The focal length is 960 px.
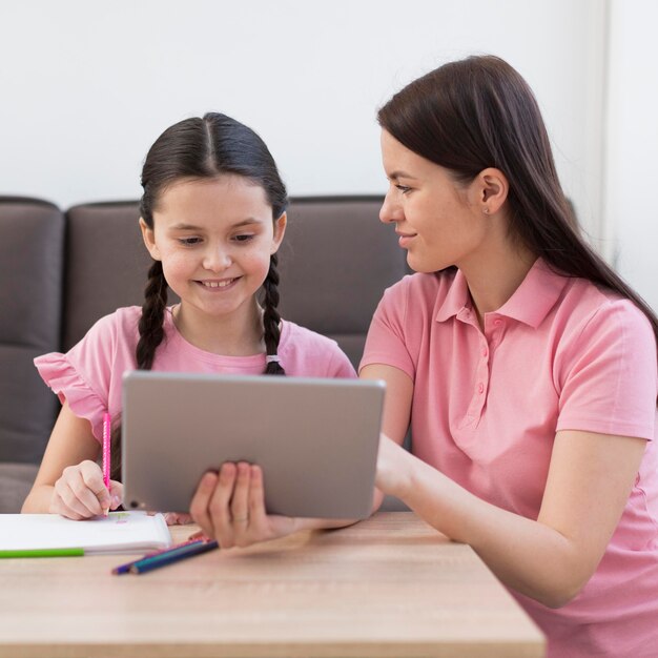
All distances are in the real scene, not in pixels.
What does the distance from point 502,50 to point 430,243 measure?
1.25 metres

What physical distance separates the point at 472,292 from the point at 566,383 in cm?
23

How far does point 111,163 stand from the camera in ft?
8.00

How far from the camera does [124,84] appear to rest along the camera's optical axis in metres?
2.43

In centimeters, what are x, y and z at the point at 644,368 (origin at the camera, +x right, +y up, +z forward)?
(39, -5, 120)

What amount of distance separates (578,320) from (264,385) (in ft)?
1.74

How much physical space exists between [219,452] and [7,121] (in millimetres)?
1783

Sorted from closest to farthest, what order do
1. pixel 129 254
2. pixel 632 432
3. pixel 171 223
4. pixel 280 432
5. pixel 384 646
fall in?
pixel 384 646 → pixel 280 432 → pixel 632 432 → pixel 171 223 → pixel 129 254

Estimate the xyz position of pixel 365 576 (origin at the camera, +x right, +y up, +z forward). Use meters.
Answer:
(0.03, -0.24, 0.92)

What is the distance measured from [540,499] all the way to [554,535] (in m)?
0.15

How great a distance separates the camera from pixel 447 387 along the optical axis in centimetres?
137

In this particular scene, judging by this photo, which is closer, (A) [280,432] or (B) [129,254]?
(A) [280,432]

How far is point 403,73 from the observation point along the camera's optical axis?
241 centimetres

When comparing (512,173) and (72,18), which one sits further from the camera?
(72,18)

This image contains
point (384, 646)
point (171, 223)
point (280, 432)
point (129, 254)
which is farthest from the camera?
point (129, 254)

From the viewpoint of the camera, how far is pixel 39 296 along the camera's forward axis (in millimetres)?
2111

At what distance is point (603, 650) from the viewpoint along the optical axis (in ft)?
4.07

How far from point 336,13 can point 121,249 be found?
828 mm

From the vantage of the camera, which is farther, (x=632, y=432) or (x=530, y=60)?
(x=530, y=60)

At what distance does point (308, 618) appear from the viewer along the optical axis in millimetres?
795

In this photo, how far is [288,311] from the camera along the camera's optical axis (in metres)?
2.09

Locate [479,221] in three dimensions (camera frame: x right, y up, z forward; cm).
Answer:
(21, 15, 132)

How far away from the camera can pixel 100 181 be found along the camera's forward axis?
2.44m
